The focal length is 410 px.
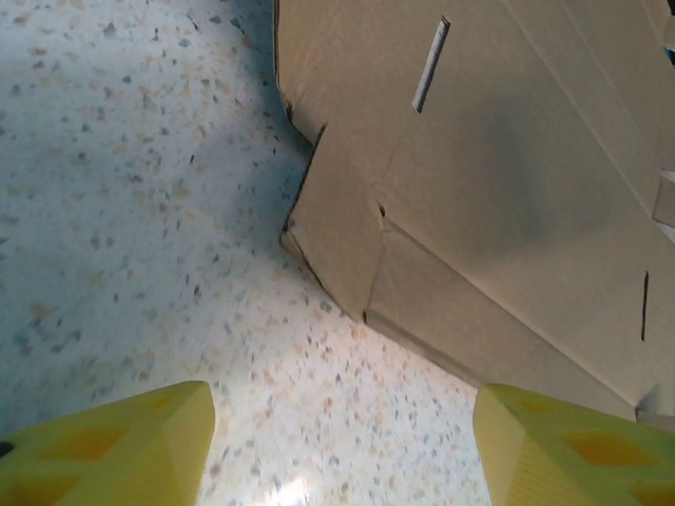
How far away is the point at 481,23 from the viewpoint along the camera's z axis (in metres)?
0.217

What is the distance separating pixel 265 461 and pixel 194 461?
4.5cm

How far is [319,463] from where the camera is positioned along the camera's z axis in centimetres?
13.4

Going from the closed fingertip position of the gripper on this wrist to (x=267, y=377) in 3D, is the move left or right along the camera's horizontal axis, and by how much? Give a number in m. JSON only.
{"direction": "left", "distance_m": 0.023}

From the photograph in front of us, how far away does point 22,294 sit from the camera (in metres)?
0.092

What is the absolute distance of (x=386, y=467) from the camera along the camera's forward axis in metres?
0.151

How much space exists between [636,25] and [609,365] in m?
0.314

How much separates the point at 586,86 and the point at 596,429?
303 millimetres

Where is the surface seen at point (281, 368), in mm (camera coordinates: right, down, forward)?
(-18, 36, 129)

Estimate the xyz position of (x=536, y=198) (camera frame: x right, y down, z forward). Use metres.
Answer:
(0.115, -0.031, 0.235)

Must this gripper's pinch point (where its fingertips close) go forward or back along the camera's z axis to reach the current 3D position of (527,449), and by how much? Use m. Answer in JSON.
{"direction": "back", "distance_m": 0.025}

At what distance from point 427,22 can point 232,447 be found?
192 millimetres

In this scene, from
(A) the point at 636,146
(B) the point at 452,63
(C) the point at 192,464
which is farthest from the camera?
(A) the point at 636,146

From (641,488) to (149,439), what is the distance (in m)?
0.073

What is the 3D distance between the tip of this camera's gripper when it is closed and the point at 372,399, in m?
0.062

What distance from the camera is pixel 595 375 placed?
25.9cm

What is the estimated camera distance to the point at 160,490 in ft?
0.228

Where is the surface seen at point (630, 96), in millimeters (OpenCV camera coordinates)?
(251, -134, 348)

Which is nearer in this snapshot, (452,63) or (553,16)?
(452,63)

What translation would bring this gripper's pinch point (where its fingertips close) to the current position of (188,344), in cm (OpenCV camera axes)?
(-4.2, -0.9, 2.0)

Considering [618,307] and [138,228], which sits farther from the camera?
[618,307]

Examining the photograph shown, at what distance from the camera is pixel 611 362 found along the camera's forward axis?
0.275 metres

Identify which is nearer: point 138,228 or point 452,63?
point 138,228

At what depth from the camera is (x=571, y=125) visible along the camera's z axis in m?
0.272

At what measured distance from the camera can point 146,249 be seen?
0.109 meters

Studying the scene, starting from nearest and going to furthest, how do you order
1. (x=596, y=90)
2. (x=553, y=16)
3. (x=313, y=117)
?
(x=313, y=117)
(x=553, y=16)
(x=596, y=90)

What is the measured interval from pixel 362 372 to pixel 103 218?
9.7cm
